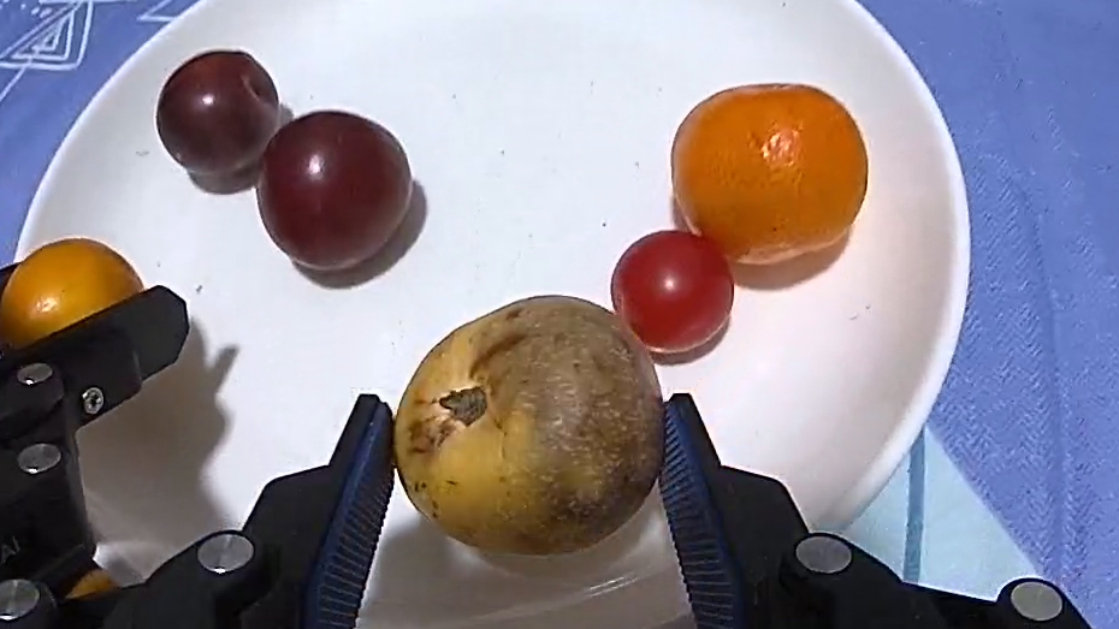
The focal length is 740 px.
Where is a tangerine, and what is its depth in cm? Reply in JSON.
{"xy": [768, 172], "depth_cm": 15.2}
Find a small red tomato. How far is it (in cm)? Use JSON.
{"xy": [673, 286], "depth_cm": 15.5}
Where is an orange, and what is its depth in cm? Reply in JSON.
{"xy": [64, 290], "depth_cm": 14.1}
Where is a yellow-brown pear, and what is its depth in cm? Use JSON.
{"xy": [530, 423], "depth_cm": 10.4}
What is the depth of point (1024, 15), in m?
0.242
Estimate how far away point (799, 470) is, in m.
0.132
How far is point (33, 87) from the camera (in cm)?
29.6
